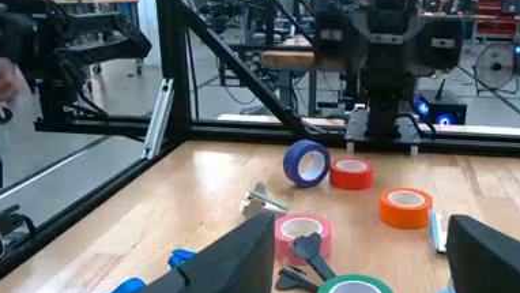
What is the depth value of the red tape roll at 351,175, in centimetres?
59.5cm or so.

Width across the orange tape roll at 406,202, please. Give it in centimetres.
The orange tape roll at 406,202: about 5.7cm.

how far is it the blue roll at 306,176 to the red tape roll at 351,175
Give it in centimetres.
It's about 6.1cm.

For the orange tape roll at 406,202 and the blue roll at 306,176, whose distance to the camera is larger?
I'd go with the blue roll.

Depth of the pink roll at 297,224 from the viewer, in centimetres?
The camera is 46.1cm from the pink roll at 297,224.

